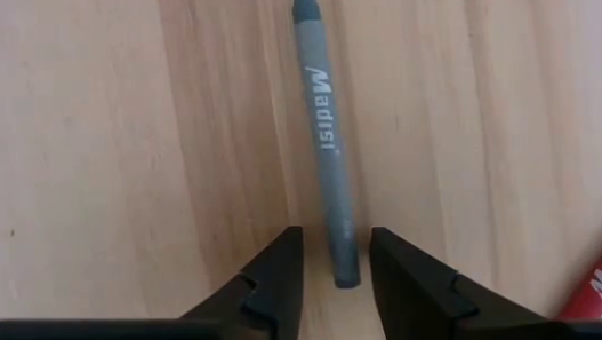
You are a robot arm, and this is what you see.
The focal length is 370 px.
Prompt: What's the camera depth reading for the short grey wax crayon at <323, 141> (inches)? No need to be exact.
Response: About 4in.

Prompt: What's the camera depth reading for pixel <265, 88> (inches)? No need to be exact.
Response: About 4in.

Prompt: What's the camera depth reading for the wooden table at <81, 129> (inches)? No need to be exact.
Response: About 4in.

Prompt: What's the camera depth reading for pixel <93, 259> (inches)? No need to be exact.
Response: About 4in.

Prompt: What's the camera depth reading for pixel <282, 118> (inches)? No need to be exact.
Response: About 4in.

